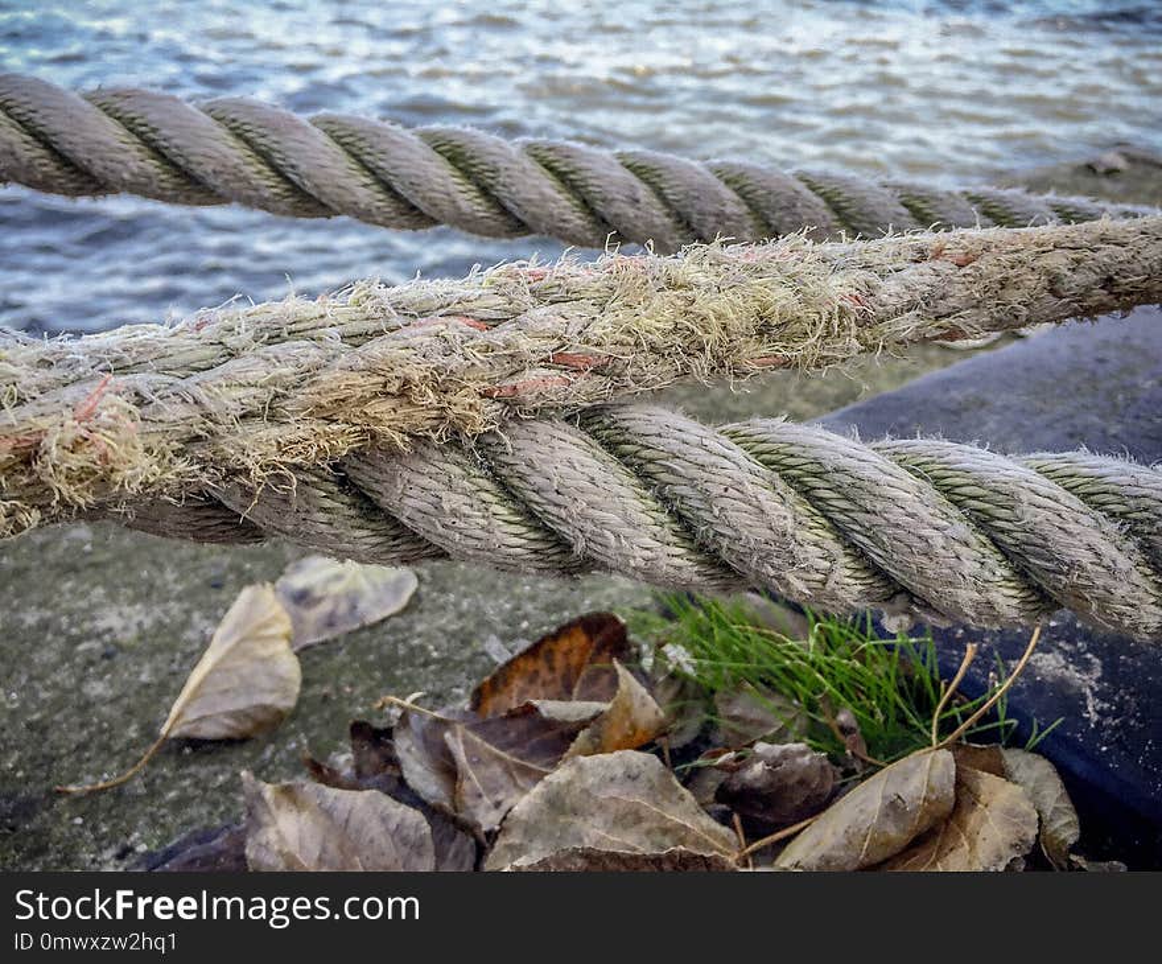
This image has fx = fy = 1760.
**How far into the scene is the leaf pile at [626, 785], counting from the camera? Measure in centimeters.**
Approximately 53.3 cm.

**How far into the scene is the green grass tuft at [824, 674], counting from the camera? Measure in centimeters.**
Approximately 62.8 cm.

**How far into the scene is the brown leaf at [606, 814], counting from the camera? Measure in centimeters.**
Approximately 52.6 cm.

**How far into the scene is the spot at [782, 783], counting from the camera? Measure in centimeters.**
Approximately 55.7 cm.

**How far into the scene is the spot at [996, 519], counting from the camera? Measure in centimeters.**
Approximately 48.3 cm.

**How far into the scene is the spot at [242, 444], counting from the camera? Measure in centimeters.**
Approximately 45.1 cm.

